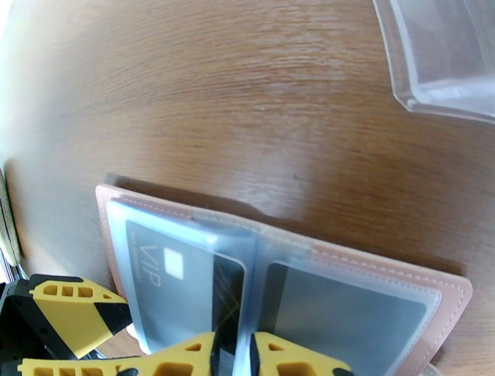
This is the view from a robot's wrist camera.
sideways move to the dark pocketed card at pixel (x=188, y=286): 2.1 centimeters left
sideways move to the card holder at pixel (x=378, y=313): 3.8 centimeters right
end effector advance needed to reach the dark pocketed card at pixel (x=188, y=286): 0.7 centimeters
